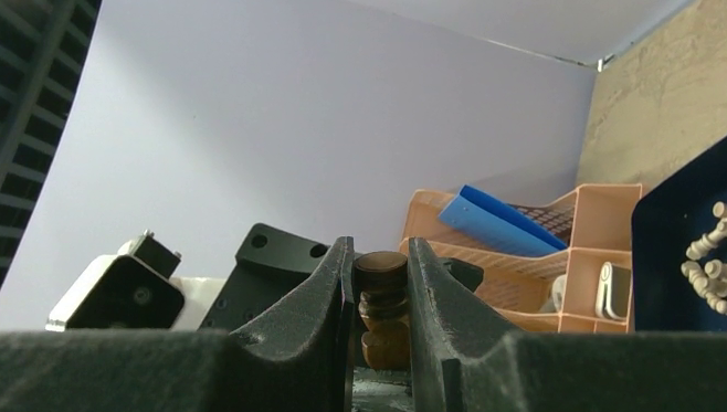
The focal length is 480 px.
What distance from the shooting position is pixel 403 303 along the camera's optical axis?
0.131 metres

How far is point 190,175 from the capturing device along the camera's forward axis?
851mm

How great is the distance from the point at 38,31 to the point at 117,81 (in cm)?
196.8

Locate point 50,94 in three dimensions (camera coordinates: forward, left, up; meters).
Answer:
(2.437, 1.557, 0.556)

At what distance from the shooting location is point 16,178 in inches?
94.06

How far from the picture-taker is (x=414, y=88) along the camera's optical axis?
0.877 m

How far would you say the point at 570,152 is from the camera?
34.16 inches

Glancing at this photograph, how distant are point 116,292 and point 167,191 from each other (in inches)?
26.32

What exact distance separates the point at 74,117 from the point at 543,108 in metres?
0.843

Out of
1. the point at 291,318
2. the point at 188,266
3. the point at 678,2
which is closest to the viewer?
the point at 291,318

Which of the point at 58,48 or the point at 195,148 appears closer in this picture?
the point at 195,148

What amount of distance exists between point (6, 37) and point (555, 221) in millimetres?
2547

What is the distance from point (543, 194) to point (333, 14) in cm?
51.0

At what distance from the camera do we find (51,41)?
2.361m

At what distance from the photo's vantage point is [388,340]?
0.457 ft

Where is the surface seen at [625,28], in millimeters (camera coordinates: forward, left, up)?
(734, -418, 283)

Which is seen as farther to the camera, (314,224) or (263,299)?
(314,224)

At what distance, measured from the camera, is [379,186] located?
0.854 meters

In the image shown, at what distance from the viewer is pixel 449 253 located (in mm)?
775

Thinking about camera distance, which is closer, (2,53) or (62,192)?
(62,192)

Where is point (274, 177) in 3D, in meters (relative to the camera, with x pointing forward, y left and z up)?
(0.853, 0.155, 0.051)

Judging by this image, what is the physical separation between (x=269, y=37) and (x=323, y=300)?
34.23 inches

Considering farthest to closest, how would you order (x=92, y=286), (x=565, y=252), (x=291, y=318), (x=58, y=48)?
1. (x=58, y=48)
2. (x=565, y=252)
3. (x=92, y=286)
4. (x=291, y=318)
